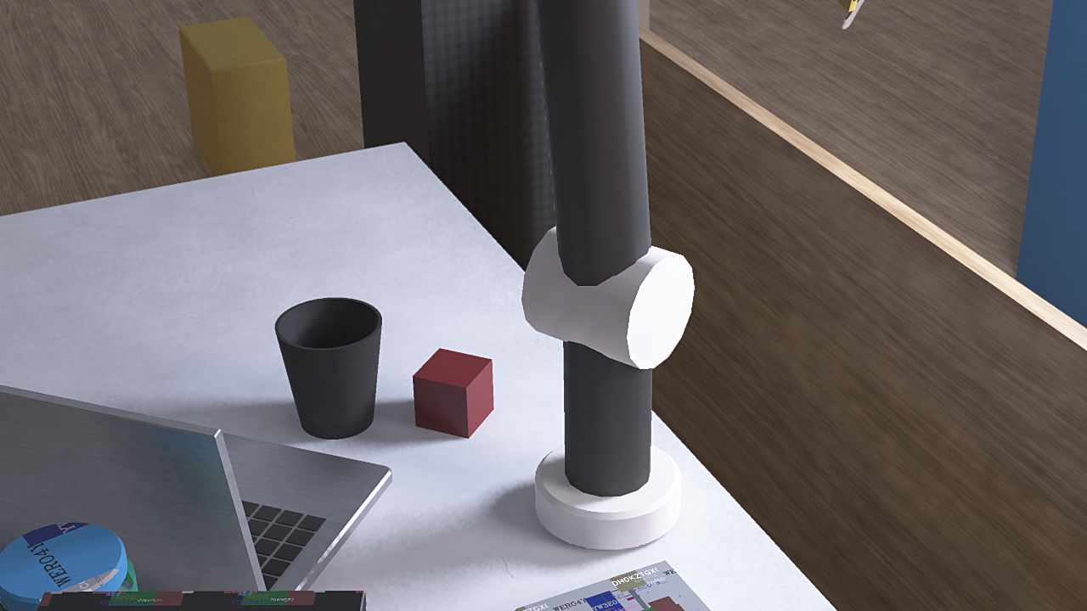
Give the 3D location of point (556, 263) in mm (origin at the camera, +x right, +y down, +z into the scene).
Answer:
(9, -30, 1188)

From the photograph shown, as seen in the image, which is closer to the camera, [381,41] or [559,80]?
[559,80]

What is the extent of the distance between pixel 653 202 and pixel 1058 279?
1.19 meters

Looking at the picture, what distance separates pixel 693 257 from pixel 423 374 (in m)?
0.47

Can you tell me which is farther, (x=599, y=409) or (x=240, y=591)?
(x=599, y=409)

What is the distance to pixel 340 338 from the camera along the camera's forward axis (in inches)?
56.05

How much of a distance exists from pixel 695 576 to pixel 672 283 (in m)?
0.22

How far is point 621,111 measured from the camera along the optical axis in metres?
1.10

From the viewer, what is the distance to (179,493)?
3.627ft

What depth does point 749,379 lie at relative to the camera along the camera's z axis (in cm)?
170.3

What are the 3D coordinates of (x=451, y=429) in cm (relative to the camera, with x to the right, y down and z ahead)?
(-7.6, 10.3, 139.5)

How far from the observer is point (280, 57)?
317.3 cm

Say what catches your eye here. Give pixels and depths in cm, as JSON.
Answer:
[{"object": "cup", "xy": [335, 372], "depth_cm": 135.3}]

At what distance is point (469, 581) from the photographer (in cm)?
122.8

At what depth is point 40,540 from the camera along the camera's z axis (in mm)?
1062

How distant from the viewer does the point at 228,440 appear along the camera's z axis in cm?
137.5

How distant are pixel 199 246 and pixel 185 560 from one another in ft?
2.00

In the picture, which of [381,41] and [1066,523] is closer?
[1066,523]
